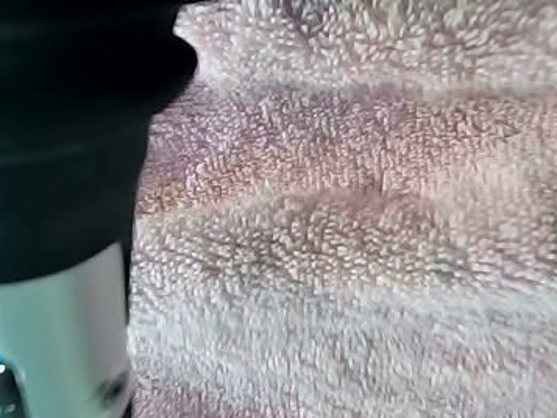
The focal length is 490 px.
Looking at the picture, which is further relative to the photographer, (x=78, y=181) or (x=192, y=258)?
(x=192, y=258)

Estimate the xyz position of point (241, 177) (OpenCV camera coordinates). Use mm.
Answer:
(-10, -8, 127)

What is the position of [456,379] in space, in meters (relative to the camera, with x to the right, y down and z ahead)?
(0.048, 0.046, 0.134)

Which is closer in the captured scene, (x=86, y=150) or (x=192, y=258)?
(x=86, y=150)

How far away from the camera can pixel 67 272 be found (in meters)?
0.072

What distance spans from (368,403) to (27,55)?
12.7 centimetres

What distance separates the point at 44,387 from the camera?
7.9 centimetres

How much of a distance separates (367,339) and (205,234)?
0.052m

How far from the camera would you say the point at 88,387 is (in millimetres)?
85

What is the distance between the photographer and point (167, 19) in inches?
2.53

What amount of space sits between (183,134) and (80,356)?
6.5 centimetres

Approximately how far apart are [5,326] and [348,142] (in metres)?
0.079

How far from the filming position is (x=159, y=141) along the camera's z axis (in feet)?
0.429

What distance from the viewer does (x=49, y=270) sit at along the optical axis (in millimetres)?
69

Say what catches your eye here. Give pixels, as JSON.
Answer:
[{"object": "cloth", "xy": [486, 212]}]

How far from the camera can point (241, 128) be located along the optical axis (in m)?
0.123

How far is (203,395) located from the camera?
0.145 meters
